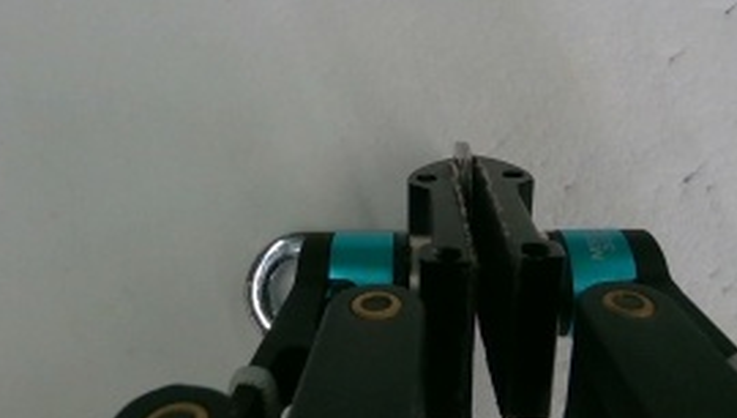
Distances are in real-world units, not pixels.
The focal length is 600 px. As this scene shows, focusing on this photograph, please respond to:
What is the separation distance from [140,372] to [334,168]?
0.055 m

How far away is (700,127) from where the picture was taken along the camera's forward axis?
128mm

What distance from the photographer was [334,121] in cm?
12.5

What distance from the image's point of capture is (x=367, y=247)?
86 mm

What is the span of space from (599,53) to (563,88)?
1.2 centimetres

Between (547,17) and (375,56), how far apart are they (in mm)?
40

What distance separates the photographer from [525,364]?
3.18 inches

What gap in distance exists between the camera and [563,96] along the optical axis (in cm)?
12.7

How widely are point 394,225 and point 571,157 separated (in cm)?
4.1

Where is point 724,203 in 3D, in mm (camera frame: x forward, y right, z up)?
(126, 79, 1)

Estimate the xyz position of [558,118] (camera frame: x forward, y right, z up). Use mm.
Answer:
(127, 42, 20)

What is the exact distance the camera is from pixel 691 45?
0.426 ft

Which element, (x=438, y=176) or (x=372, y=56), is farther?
(x=372, y=56)

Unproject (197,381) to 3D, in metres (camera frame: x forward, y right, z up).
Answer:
(0.119, -0.033, -0.033)

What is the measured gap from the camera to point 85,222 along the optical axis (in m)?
0.121

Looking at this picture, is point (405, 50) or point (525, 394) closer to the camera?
point (525, 394)

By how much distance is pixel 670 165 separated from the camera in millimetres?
127

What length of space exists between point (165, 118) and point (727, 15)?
12.8 cm

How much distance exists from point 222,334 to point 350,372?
0.067m

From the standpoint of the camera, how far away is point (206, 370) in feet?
0.390
